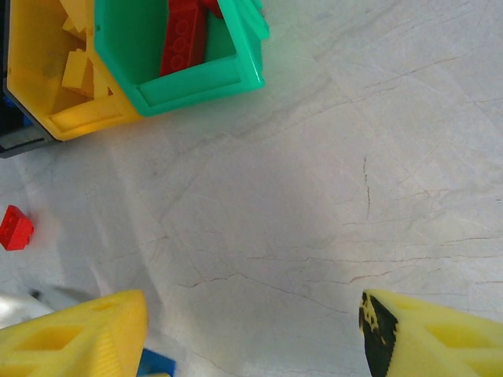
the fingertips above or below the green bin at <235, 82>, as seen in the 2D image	below
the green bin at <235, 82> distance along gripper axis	18 cm
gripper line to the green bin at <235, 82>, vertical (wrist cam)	up: 4 cm
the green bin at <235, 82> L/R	left
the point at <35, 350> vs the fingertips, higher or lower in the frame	lower
